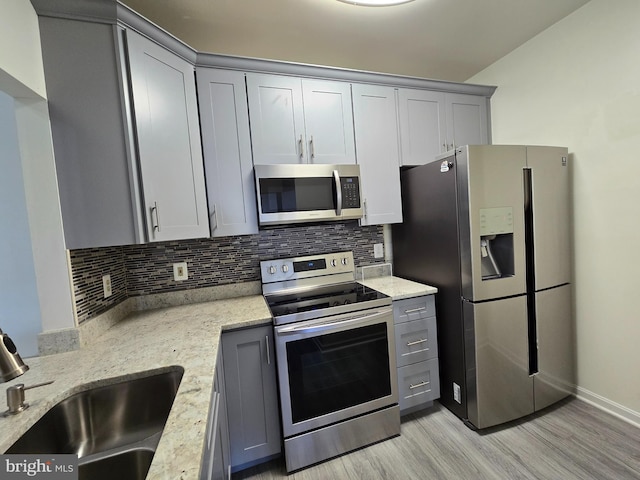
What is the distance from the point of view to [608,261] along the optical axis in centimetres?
176

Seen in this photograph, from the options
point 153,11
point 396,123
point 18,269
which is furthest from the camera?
point 396,123

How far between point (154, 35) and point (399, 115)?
5.23 feet

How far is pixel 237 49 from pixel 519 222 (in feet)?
7.18

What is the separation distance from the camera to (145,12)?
152 centimetres

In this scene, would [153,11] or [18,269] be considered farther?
[153,11]

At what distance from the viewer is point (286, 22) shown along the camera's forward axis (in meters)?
1.64

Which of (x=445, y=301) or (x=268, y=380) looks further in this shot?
(x=445, y=301)

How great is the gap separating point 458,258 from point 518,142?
126cm

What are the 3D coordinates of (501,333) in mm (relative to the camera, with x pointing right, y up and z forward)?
(1122, -578, 1704)

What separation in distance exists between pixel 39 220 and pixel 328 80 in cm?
177

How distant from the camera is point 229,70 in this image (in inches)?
65.9

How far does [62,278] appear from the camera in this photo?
122cm

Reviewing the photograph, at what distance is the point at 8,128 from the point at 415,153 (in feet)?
7.55

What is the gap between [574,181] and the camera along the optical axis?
1.91 m

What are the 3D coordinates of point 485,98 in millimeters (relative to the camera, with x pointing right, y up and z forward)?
(1414, 1209, 2354)

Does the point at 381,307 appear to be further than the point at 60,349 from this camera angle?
Yes

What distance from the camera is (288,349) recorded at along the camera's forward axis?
149 cm

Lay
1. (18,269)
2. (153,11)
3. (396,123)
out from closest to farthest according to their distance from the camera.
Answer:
1. (18,269)
2. (153,11)
3. (396,123)

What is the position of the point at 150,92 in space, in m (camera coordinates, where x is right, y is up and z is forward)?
(-0.84, 0.73, 1.37)

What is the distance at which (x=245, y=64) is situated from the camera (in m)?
1.69

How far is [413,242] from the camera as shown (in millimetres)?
2127

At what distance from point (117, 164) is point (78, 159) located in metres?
0.15
